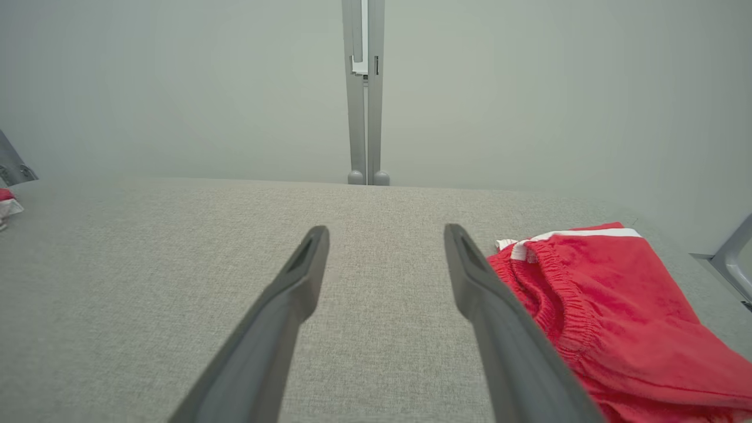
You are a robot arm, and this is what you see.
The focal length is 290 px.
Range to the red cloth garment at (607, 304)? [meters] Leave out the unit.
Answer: 0.230
